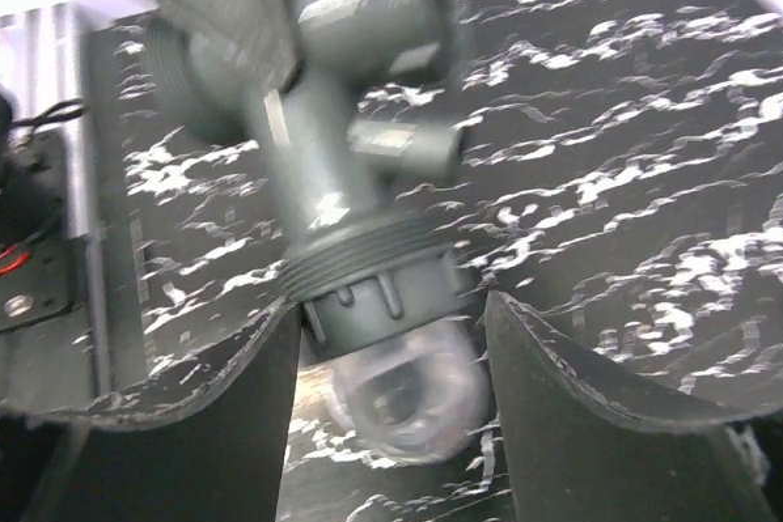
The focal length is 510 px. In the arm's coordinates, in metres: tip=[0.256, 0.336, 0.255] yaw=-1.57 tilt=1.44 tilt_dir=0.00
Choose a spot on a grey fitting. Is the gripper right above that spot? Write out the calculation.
Grey fitting: at (424, 152)
Spot straight below the gripper: (393, 299)
Error right in the image ≈ 0.010 m
Error up in the image ≈ 0.041 m
Image right, in the arm's axes = (cos(yaw), sin(yaw)) = (cos(-1.57), sin(-1.57)) = (0.001, -1.000)
Image up, in the arm's axes = (-sin(yaw), cos(yaw)) = (1.000, 0.001)
Move = error right × image right + error up × image up = 0.010 × (0.001, -1.000) + 0.041 × (1.000, 0.001) = (0.041, -0.010) m
Goal = tip + move = (0.256, 0.336) + (0.041, -0.010) = (0.297, 0.326) m
Distance to move = √(0.041² + (-0.010)²) = 0.042 m
Lined up (within 0.02 m)? 0.042 ≥ 0.02, so no
